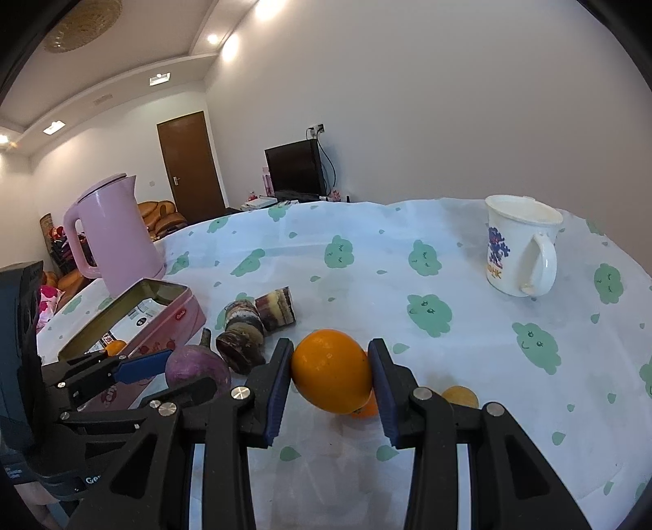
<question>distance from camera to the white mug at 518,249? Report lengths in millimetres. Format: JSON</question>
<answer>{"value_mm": 200}</answer>
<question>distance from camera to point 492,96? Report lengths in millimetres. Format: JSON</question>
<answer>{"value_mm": 699}</answer>
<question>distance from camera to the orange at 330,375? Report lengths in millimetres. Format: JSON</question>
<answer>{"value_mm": 98}</answer>
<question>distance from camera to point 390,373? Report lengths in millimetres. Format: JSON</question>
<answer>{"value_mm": 90}</answer>
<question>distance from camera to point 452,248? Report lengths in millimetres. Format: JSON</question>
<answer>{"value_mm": 316}</answer>
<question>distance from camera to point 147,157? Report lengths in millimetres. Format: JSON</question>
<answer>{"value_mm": 2939}</answer>
